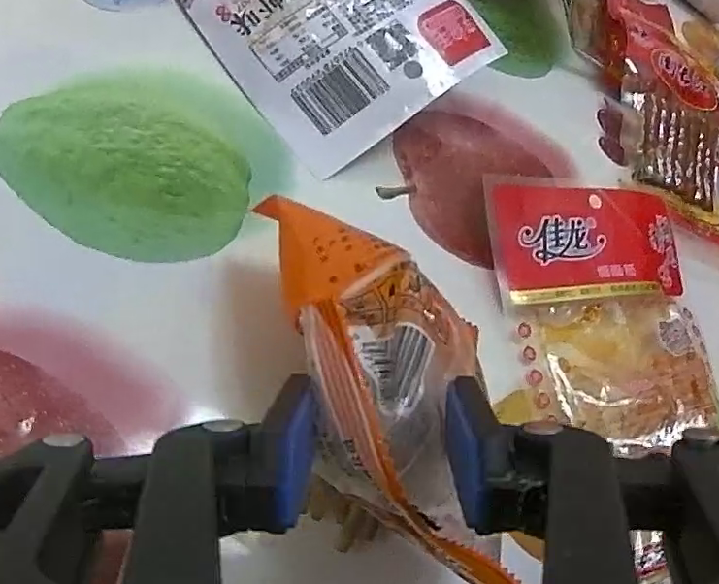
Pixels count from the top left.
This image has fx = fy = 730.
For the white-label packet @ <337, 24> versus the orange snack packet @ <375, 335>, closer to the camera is the orange snack packet.
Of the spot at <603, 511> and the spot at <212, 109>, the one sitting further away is the spot at <212, 109>.
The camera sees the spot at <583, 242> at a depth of 0.285 meters.
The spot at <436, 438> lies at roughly 0.155 meters from the camera.
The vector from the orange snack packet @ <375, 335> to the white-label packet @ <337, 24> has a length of 0.165 meters.
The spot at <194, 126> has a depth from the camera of 0.259 meters.
